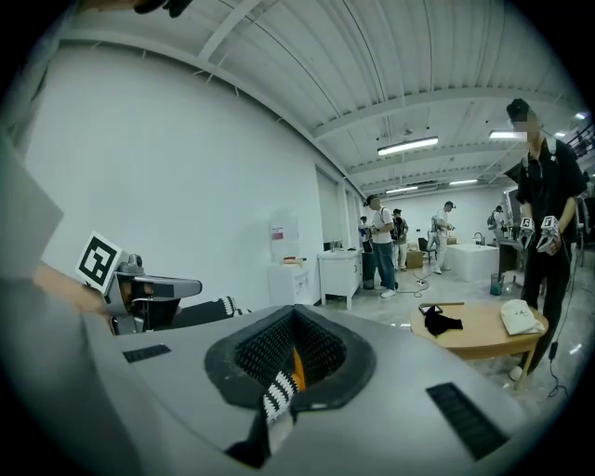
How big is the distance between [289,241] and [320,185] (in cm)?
190.8

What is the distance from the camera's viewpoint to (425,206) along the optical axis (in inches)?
142.42

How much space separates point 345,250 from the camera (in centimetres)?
244.1

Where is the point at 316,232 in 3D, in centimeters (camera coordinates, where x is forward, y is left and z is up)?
(208.1, -29.5, 1.8)

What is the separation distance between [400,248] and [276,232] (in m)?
3.308

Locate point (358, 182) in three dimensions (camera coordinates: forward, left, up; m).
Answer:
(4.103, -1.954, 1.634)

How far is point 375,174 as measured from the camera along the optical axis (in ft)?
11.580

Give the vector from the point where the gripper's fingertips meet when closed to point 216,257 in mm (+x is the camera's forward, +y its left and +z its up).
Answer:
(818, 574, -120)

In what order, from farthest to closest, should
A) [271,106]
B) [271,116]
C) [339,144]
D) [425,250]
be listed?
[425,250] > [339,144] > [271,116] > [271,106]

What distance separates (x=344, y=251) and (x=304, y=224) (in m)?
0.937

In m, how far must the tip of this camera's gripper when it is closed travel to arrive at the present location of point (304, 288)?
1.149

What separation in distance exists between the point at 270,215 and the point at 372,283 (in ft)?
7.231

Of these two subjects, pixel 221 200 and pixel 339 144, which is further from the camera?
pixel 339 144

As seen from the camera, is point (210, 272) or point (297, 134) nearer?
point (210, 272)

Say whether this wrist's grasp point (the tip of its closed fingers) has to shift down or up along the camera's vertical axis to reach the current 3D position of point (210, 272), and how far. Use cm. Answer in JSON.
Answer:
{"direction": "down", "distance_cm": 21.9}

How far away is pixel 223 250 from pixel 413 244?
14.642 ft

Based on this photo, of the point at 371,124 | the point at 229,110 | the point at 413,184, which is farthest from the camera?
the point at 413,184

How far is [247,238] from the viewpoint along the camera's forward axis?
3.800 feet

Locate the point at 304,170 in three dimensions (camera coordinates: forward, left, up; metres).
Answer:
(2.013, -0.116, 0.961)

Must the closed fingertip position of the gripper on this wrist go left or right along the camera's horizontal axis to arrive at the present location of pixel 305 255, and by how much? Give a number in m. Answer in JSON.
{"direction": "right", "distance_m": 0.117}

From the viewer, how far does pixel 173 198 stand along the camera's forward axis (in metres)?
0.718

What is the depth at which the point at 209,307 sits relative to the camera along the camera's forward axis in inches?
30.93

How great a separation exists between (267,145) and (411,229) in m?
4.950

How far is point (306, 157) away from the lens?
6.935 feet

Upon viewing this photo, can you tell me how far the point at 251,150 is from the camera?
1.259 metres

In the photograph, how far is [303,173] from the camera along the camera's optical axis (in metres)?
1.978

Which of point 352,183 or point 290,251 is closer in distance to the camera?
point 290,251
